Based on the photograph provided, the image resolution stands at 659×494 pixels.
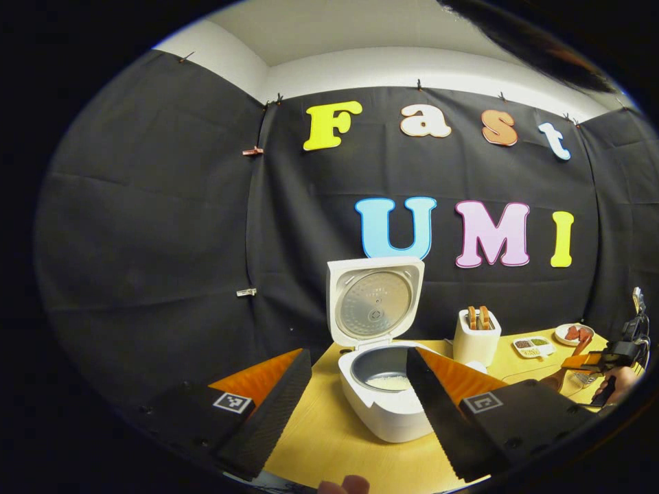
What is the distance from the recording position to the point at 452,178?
768 millimetres

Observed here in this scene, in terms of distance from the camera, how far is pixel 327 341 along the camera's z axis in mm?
946

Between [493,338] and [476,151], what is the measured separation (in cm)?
84.7

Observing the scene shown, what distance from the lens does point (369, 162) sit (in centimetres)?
87.3

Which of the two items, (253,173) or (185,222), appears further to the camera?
(253,173)

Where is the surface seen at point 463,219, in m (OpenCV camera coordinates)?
(0.529, -0.130, 0.756)

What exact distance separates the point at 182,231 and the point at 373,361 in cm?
77.2

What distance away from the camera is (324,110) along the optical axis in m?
0.933

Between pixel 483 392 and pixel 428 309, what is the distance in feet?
2.694

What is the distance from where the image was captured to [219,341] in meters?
0.745

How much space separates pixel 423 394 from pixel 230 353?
0.940m

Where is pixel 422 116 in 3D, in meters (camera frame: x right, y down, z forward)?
(0.415, -0.704, 0.798)

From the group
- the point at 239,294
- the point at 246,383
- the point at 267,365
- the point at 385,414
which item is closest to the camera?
the point at 246,383

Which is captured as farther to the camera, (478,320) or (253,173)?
(253,173)

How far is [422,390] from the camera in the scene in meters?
0.096

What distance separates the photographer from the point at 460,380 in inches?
3.06

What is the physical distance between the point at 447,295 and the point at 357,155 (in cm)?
77.7

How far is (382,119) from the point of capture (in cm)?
86.1

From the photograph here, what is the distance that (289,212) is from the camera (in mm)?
948

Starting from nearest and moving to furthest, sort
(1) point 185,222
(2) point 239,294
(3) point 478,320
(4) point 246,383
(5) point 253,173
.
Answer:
(4) point 246,383, (3) point 478,320, (1) point 185,222, (2) point 239,294, (5) point 253,173

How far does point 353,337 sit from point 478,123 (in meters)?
1.139

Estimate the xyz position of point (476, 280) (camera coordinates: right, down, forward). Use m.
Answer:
(0.582, 0.152, 0.729)

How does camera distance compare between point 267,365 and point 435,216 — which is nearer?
point 267,365
